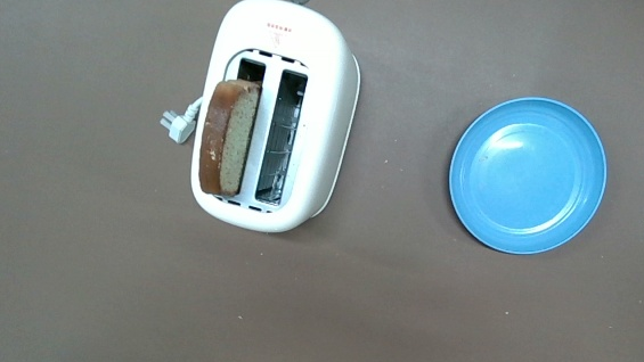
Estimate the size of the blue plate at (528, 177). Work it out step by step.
True size: about 19.8 cm
Opposite edges: (449, 176), (606, 176)
Size in pixels = 606 - 449 = 157 px
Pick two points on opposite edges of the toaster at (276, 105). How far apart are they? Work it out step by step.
True size: about 21.7 cm
Opposite edges: (246, 228), (302, 6)
Size in pixels = sqrt((302 - 246)^2 + (228 - 6)^2) = 229 px
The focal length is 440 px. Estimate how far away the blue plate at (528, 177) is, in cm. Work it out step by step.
Depth = focal length * true size / size in pixels = 440 * 19.8 / 157 = 55.5 cm
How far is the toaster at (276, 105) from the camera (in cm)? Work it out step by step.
Depth = focal length * true size / size in pixels = 440 * 21.7 / 229 = 41.7 cm
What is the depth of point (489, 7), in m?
0.54
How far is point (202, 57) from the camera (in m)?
0.57
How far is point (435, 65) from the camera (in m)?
0.56
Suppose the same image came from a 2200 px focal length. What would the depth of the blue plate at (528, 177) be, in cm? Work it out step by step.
Depth = focal length * true size / size in pixels = 2200 * 19.8 / 157 = 277.5 cm
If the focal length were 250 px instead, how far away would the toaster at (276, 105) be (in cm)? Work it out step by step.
Depth = focal length * true size / size in pixels = 250 * 21.7 / 229 = 23.7 cm
